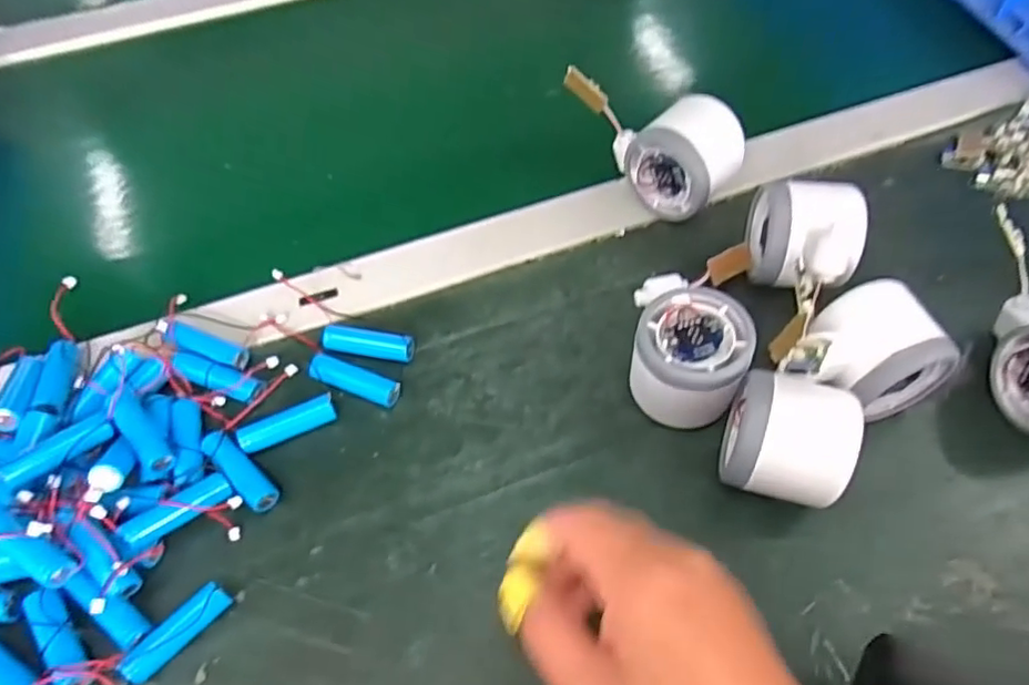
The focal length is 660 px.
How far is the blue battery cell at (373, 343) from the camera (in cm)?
38.0
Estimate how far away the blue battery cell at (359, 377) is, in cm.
36.8
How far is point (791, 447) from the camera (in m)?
0.296
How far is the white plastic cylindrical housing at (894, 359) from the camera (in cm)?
35.1
